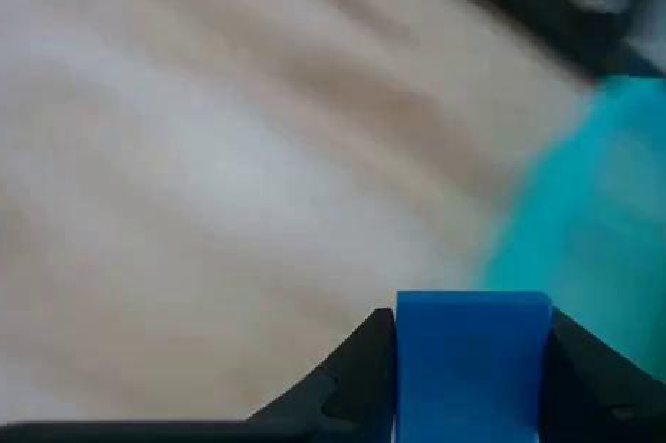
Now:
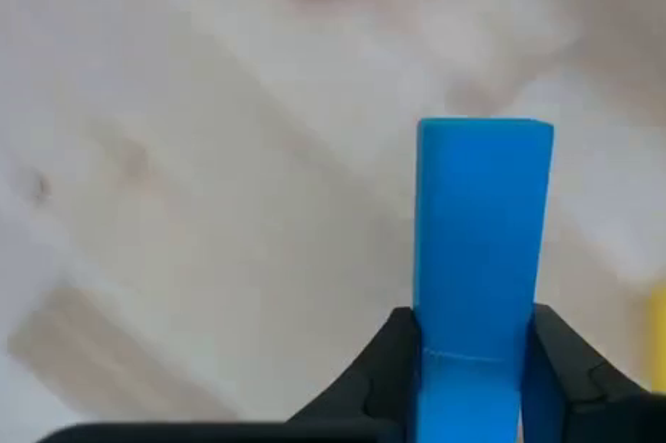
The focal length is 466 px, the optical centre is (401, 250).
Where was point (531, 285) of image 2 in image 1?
moved
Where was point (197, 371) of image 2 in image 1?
out of view
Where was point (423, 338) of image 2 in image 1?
on the gripper
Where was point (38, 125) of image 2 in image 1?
out of view
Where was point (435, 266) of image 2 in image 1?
moved
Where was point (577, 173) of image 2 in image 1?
out of view
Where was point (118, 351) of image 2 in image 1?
out of view
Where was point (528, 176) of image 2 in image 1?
moved
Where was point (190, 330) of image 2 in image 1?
out of view
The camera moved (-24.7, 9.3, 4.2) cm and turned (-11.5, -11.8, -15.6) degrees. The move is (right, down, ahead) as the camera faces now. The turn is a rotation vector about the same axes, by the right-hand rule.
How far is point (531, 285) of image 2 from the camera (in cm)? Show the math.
Same point in image 1: it moved, so can't triangulate
Estimated depth ≈ 9.0 cm
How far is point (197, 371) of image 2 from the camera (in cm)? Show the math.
Same point in image 1: out of view, so can't triangulate
Estimated depth ≈ 17.6 cm
